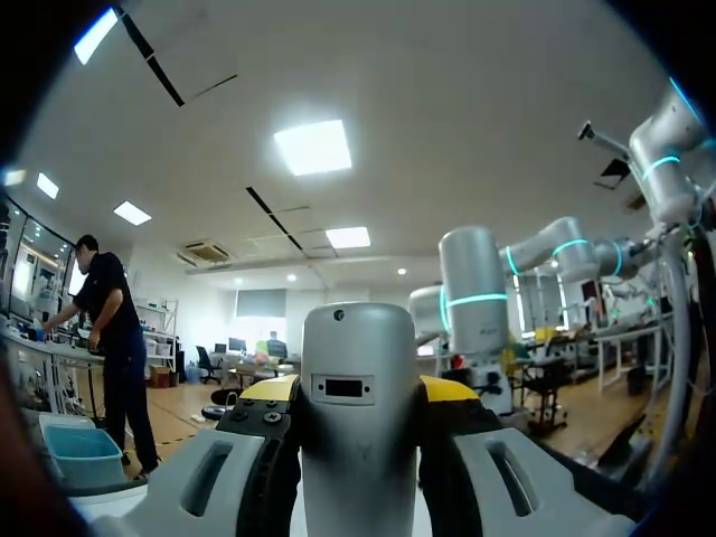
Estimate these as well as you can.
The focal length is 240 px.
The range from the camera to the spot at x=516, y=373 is 7 feet.
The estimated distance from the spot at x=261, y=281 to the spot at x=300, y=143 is 13 feet.
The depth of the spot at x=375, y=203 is 9 feet.
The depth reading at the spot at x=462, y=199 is 9 feet.
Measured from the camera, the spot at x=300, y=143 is 6 feet away.
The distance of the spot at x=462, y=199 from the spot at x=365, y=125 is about 5 feet.
